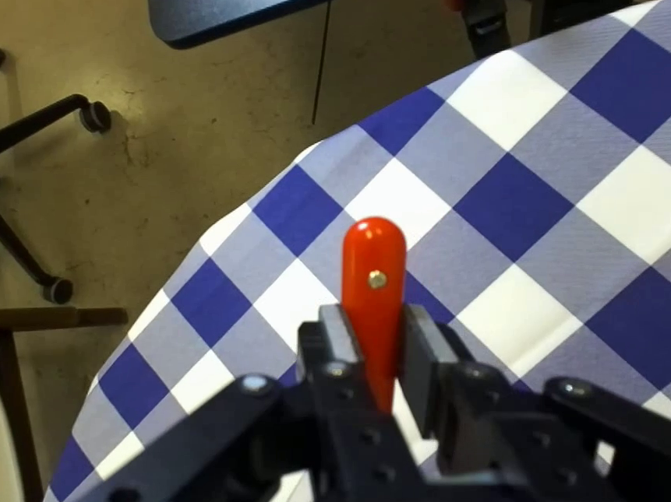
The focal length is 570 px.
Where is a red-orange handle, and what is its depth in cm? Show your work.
Position in the image: (374, 250)
Edge pixels: (347, 313), (399, 315)
Apparent size = √((399 − 347)² + (315 − 313)²) = 52 px
Real size ≈ 1.5 cm
Distance = focal length × real size / apparent size = 570 × 1.5 / 52 = 16.4 cm
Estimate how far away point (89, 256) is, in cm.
136.2
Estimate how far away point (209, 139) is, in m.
1.250
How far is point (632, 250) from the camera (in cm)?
28.2
